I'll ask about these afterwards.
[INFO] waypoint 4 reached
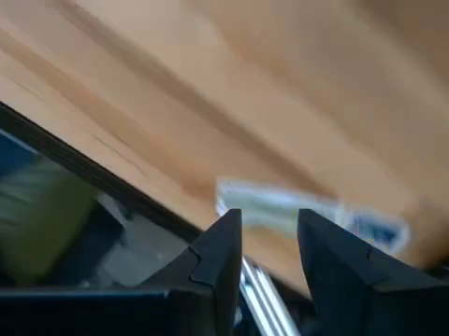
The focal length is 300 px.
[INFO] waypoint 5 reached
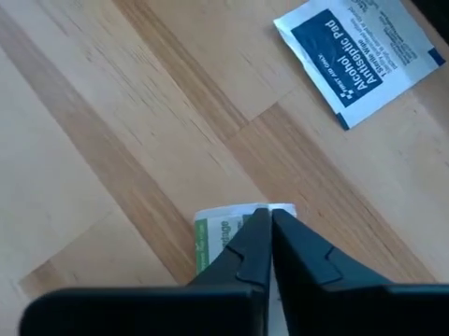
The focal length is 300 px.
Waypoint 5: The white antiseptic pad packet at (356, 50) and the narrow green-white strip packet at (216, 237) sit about 8.7 centimetres from each other.
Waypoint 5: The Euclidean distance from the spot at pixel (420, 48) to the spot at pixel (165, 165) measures 10.7 centimetres.
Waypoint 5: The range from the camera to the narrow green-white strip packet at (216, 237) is 10.7 centimetres.
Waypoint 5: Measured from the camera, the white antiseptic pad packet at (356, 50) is 11.1 centimetres away.
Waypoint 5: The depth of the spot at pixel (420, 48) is 11.1 centimetres.
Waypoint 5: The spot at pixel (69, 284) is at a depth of 10.8 centimetres.
